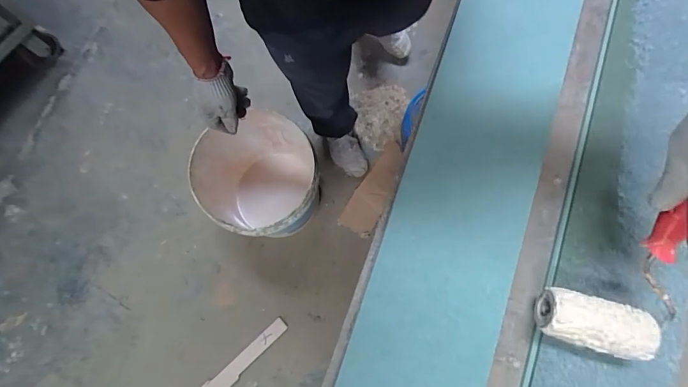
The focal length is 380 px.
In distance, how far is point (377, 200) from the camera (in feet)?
4.05

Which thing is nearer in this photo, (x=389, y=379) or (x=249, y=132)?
(x=389, y=379)

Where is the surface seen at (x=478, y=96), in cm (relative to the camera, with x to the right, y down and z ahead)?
(17.5, -12.5, 49.1)

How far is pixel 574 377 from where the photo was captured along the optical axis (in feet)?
1.42

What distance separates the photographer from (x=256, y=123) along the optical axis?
1148 mm

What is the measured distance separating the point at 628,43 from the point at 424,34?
915mm

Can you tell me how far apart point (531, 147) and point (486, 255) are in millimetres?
148

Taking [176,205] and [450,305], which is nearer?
[450,305]

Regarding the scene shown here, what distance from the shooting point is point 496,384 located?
443mm

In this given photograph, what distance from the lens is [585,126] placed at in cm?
50.2

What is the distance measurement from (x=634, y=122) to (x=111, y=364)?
1.37 meters

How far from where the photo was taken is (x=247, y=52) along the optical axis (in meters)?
1.29

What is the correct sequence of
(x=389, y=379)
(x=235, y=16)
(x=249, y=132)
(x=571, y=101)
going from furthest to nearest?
(x=235, y=16)
(x=249, y=132)
(x=571, y=101)
(x=389, y=379)

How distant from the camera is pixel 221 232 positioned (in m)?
1.25

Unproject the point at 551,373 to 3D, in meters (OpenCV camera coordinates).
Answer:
(0.236, 0.205, 0.432)

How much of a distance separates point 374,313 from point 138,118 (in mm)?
1244

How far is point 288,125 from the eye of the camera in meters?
0.99

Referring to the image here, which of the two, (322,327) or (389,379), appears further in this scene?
(322,327)

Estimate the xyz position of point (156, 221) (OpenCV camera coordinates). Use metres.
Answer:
(-0.619, 0.094, 1.250)

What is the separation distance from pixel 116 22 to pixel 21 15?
314mm

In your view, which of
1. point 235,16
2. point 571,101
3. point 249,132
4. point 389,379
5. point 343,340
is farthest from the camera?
point 235,16

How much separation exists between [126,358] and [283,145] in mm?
803

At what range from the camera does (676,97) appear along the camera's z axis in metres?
0.50
